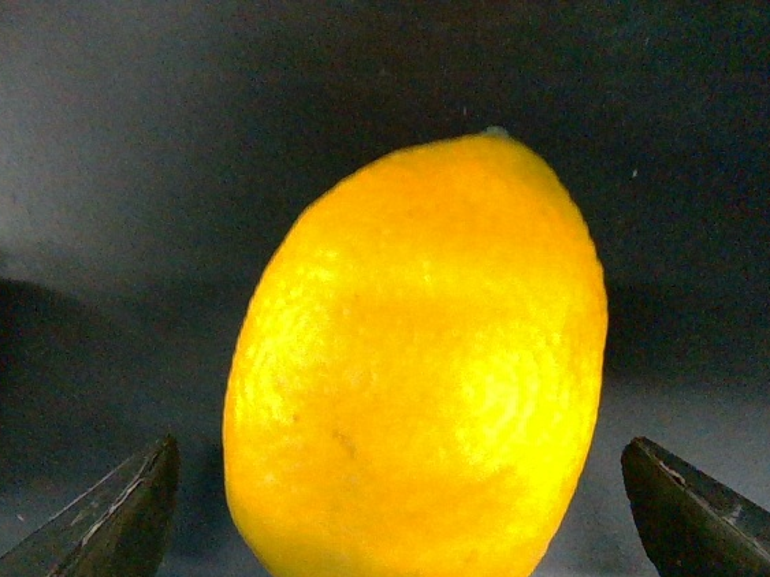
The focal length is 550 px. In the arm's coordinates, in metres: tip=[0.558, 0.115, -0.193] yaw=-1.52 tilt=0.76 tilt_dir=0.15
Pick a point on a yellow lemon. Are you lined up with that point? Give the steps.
Yellow lemon: pixel (413, 388)
Going straight down, the gripper lands at: (394, 456)
Error right in the picture ≈ 0.002 m
Error up in the picture ≈ 0.008 m
Picture right, in the arm's axes = (cos(yaw), sin(yaw)) = (cos(-1.52), sin(-1.52)) = (0.051, -0.999)
Picture up, in the arm's axes = (-sin(yaw), cos(yaw)) = (0.999, 0.051)
Move = error right × picture right + error up × picture up = 0.002 × (0.051, -0.999) + 0.008 × (0.999, 0.051) = (0.008, -0.002) m
New position = tip + move = (0.558, 0.115) + (0.008, -0.002) = (0.566, 0.113) m
Distance to move = √(0.008² + (-0.002)²) = 0.008 m
Lined up (within 0.02 m)? 0.008 < 0.02, so yes
